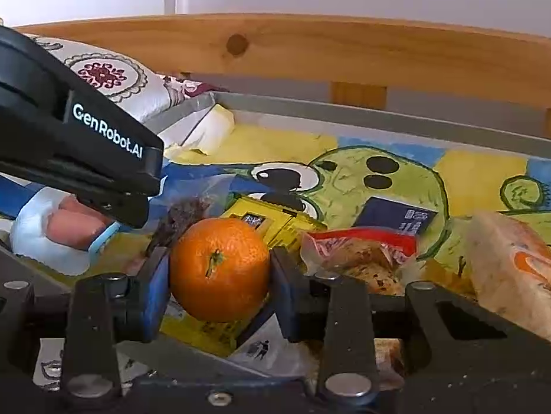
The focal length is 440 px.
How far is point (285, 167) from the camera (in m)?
0.326
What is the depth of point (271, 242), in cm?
21.8
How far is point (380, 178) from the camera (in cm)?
29.8
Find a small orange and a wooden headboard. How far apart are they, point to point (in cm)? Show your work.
Small orange: at (219, 266), depth ≈ 12.6 cm
Wooden headboard: at (331, 49), depth ≈ 34.9 cm
Difference in the image plane ≈ 14.8 cm
Depth difference = 34.9 - 12.6 = 22.3 cm
Straight-line distance = √(difference in the image plane² + depth difference²) = √(14.8² + 22.3²) = 26.8 cm
